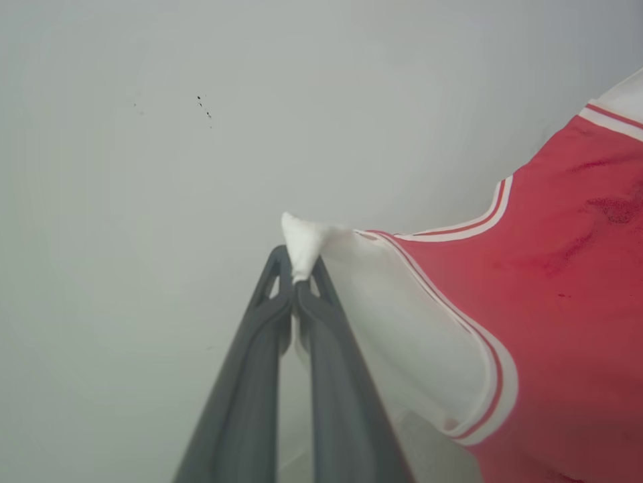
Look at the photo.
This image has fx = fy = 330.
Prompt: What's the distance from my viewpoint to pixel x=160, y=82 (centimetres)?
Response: 37.1 centimetres

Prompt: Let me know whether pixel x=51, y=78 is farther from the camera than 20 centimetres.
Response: Yep

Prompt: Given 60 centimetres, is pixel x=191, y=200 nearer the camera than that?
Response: Yep

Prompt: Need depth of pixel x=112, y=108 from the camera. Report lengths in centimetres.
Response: 36.0 centimetres

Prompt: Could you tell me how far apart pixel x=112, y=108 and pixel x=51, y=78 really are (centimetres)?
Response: 6.7 centimetres

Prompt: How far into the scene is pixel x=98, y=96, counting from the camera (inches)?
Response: 13.9 inches

